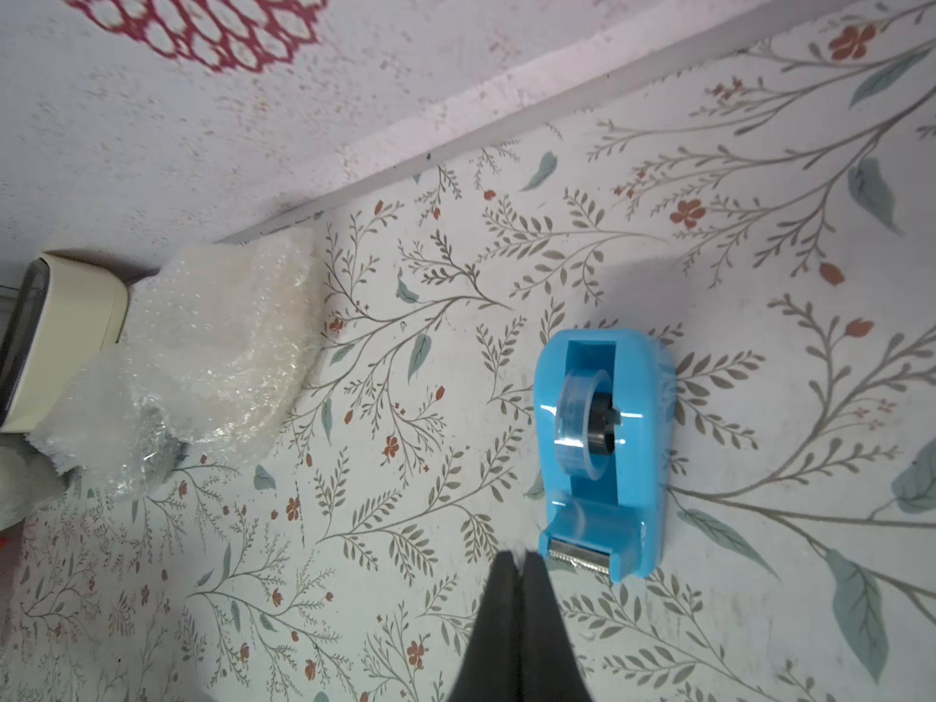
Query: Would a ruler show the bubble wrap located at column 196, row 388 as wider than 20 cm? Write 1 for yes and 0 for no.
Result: 0
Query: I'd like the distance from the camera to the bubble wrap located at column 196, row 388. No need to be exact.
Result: Looks like 0.29 m.
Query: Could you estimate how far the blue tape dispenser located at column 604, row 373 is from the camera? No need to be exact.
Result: 0.17 m.
